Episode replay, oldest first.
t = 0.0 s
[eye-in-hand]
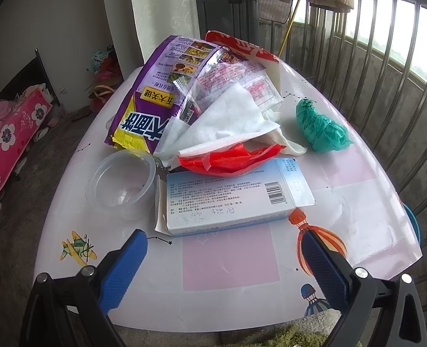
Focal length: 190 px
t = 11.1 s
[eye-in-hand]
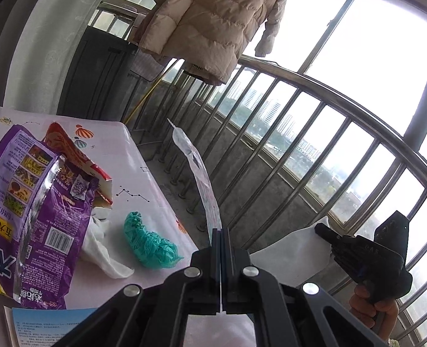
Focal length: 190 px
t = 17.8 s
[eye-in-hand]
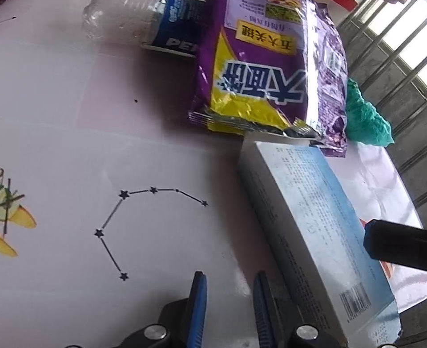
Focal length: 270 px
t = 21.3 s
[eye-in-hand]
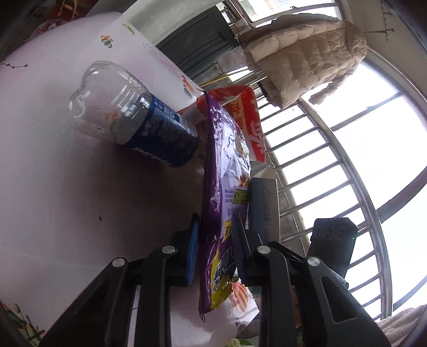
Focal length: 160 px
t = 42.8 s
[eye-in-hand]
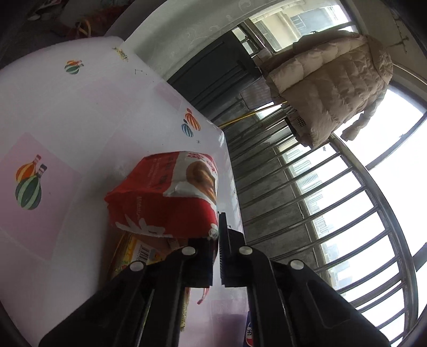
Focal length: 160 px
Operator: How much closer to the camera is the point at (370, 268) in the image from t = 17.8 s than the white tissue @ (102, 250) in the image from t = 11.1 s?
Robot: 65 mm
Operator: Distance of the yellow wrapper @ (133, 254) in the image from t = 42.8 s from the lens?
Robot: 119 mm
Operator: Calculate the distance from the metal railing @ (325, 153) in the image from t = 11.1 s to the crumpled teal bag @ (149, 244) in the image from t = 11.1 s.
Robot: 713 mm
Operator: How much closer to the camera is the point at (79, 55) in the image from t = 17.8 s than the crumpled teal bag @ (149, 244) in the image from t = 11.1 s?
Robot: 62 mm
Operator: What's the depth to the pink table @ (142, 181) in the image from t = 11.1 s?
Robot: 435 mm
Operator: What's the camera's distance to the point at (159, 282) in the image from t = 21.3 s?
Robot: 58 mm
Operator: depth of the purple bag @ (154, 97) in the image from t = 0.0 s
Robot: 221 mm
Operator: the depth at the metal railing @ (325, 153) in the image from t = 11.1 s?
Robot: 672 mm
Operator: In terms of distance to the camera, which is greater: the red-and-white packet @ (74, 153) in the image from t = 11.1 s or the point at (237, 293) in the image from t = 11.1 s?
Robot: the red-and-white packet @ (74, 153) in the image from t = 11.1 s
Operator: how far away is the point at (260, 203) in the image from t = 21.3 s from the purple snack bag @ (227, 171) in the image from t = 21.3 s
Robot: 55 mm
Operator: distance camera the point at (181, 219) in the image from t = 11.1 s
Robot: 1088 mm
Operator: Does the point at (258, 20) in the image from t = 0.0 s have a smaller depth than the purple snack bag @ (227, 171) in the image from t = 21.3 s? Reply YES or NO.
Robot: NO
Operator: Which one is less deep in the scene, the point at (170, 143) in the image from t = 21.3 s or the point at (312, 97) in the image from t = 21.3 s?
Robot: the point at (170, 143) in the image from t = 21.3 s
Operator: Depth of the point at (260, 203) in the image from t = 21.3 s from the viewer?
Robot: 158 mm
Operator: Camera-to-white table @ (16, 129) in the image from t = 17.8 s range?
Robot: 131 mm
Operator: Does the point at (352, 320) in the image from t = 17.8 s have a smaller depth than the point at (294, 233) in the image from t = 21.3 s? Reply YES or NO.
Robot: YES
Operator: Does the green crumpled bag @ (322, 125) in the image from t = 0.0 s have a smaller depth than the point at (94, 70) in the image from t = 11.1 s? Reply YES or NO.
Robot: YES
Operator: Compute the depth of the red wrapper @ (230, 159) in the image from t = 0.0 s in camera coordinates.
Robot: 176 mm
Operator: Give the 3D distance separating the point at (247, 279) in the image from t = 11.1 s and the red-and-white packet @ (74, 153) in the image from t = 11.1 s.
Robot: 234 mm
